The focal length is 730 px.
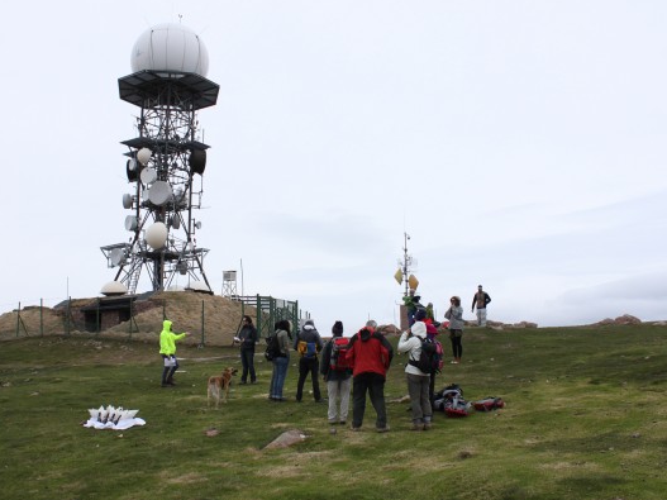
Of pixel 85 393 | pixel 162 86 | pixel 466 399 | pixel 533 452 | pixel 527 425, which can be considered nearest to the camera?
pixel 533 452

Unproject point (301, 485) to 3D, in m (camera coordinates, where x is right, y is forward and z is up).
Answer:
(-0.47, 10.85, -3.49)

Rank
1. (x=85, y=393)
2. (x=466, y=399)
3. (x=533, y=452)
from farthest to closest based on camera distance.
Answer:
(x=85, y=393) > (x=466, y=399) > (x=533, y=452)

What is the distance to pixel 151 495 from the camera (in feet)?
36.0

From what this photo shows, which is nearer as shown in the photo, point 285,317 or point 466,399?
point 466,399

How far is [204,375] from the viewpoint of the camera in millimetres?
24551

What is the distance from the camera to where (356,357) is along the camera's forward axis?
14.1 m

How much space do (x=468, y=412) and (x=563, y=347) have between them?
12675 millimetres

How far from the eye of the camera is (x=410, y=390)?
1389 centimetres

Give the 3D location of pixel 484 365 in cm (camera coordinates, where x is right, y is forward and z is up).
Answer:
(487, 2381, -373)

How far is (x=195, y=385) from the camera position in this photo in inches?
868

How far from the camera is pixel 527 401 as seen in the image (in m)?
16.3

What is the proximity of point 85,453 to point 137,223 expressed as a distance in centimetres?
4507

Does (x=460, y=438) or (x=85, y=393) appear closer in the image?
(x=460, y=438)

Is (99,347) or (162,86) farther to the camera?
(162,86)

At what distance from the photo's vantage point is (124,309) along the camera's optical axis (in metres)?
47.8

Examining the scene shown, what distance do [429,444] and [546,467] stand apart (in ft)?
9.06

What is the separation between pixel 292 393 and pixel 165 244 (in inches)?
1513

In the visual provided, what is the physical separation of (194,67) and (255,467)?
166 ft

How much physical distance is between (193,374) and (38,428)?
9.01 m

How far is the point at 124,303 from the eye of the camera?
47760mm

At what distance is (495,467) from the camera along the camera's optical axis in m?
10.4

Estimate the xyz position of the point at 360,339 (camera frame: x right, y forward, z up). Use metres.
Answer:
(0.51, 14.03, -1.72)
